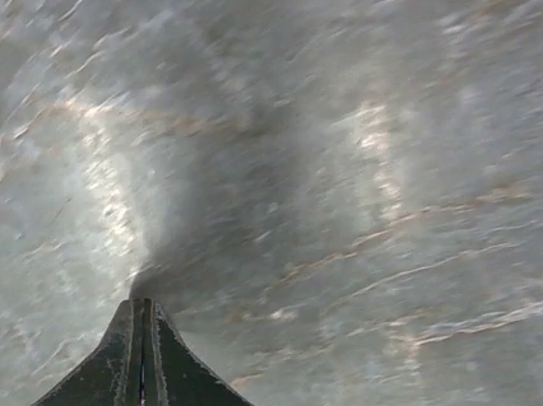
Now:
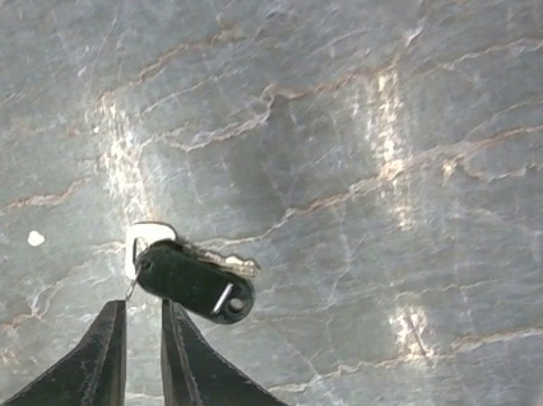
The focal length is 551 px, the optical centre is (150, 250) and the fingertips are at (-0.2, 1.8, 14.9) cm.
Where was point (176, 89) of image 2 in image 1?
[410, 266]
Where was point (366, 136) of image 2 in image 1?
out of view
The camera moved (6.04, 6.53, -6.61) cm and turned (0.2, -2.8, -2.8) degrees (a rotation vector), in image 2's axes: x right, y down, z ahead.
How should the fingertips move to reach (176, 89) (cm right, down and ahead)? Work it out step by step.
Same point in image 1: (410, 266)
Lens distortion: small
Corrected for the turn = (410, 266) rotated by (-0.2, 2.8, 2.8) degrees = (443, 282)
Parallax in x = 443 − 176 = 267 px
Pixels from centre = 443 − 150 = 293 px
Depth = (focal length × move right − pixels from centre × move ahead) / parallax = (551 × 6.04 − 293 × (-6.61)) / 267 = (3328.04 − (-1936.73)) / 267 = 5264.77 / 267 = 19.7 cm
Right of the camera = (x − centre x) × depth / focal length = (176 − 150) × 19.7 / 551 = 0.9 cm
Down from the camera = (y − centre y) × depth / focal length = (89 − 250) × 19.7 / 551 = -5.8 cm
Offset = (right, down, depth) − fingertips = (0.9, -5.8, 19.7) − (-0.2, 1.8, 14.9) = (1.1, -7.6, 4.8) cm
Between the fingers? no
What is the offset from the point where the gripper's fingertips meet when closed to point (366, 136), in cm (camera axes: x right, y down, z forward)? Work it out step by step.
Same point in image 1: out of view, so can't triangulate
Depth ≈ 18.6 cm
Right of the camera = (x − centre x) × depth / focal length = (366 − 150) × 18.6 / 551 = 7.3 cm
Down from the camera = (y − centre y) × depth / focal length = (136 − 250) × 18.6 / 551 = -3.8 cm
Offset = (right, down, depth) − fingertips = (7.3, -3.8, 18.6) − (-0.2, 1.8, 14.9) = (7.5, -5.6, 3.7) cm
Between the fingers? no
